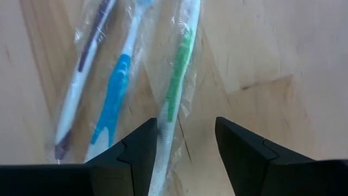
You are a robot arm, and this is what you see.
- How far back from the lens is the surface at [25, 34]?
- 127 millimeters
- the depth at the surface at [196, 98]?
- 114 millimeters
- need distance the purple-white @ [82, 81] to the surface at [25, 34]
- 59 millimeters
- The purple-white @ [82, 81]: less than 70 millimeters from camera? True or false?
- False
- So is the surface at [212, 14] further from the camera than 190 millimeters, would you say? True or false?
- False
